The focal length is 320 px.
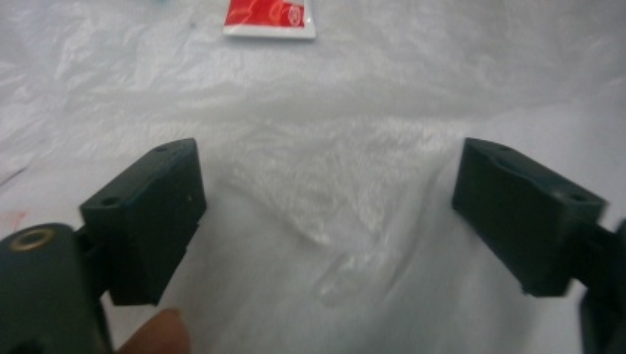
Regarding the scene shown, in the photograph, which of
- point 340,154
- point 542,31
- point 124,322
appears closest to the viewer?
point 124,322

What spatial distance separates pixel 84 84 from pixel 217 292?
86 millimetres

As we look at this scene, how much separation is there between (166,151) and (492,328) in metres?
0.099

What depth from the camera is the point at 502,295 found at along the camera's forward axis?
91mm

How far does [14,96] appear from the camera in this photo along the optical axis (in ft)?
0.352

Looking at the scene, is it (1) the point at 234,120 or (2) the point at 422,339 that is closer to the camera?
(2) the point at 422,339

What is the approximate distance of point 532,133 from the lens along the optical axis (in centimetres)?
11.0

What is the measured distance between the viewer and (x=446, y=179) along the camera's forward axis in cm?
10.3

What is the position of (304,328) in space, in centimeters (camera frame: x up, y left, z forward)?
(-4.1, 0.2, 8.6)

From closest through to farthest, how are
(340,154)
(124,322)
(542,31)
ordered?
(124,322)
(340,154)
(542,31)

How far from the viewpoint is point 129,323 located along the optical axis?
80 millimetres

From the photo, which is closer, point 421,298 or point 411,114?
point 421,298

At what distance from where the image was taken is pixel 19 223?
0.093 m

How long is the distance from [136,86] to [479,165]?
0.112 metres

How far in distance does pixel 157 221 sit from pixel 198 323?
0.113ft

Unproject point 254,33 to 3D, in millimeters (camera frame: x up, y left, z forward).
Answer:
(54, 22, 120)

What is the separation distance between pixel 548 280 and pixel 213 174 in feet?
0.297

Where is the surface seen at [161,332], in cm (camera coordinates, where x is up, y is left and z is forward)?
(-3.6, 3.5, 7.4)

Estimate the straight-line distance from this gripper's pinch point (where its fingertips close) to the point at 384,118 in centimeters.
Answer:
2.5

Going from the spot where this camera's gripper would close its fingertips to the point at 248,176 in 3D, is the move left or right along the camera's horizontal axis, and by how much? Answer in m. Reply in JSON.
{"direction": "left", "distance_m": 0.025}

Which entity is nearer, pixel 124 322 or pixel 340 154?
pixel 124 322

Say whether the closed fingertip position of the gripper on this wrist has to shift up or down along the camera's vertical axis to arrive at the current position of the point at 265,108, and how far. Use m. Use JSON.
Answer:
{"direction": "up", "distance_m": 0.019}

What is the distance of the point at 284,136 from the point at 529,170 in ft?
0.227

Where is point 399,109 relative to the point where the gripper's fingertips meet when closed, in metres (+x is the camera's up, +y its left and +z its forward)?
(0.019, -0.025, 0.004)

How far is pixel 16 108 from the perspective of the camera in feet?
0.347

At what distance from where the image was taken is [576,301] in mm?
89

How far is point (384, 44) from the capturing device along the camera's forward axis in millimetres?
122
